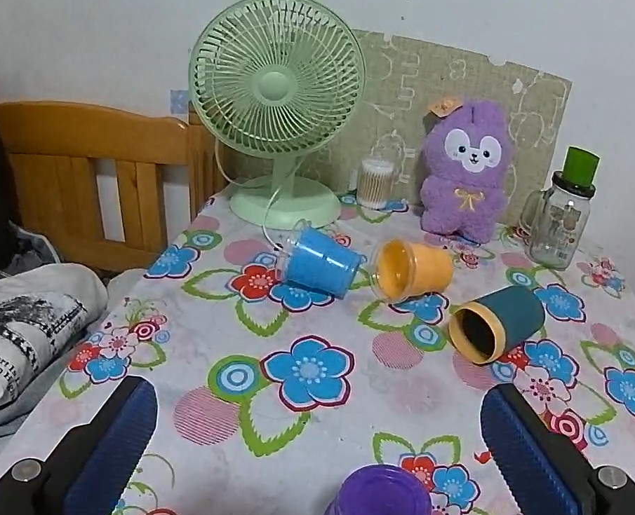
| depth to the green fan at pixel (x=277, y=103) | 0.490 m |
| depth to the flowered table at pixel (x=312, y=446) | 0.321 m |
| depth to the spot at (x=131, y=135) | 0.725 m |
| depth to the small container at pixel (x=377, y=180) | 0.693 m |
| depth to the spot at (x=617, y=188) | 0.665 m |
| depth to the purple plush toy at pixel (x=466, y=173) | 0.614 m |
